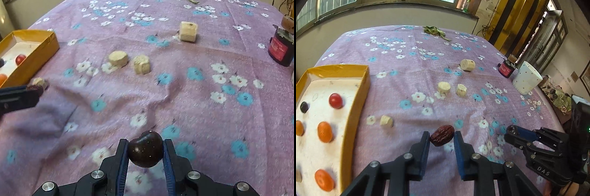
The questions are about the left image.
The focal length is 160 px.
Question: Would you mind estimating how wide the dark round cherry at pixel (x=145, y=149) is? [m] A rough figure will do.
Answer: ~0.03 metres

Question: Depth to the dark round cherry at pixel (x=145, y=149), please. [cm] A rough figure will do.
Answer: ~11 centimetres

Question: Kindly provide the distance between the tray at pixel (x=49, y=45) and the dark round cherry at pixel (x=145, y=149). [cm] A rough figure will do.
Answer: ~29 centimetres

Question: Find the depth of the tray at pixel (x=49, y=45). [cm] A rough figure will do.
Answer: ~28 centimetres

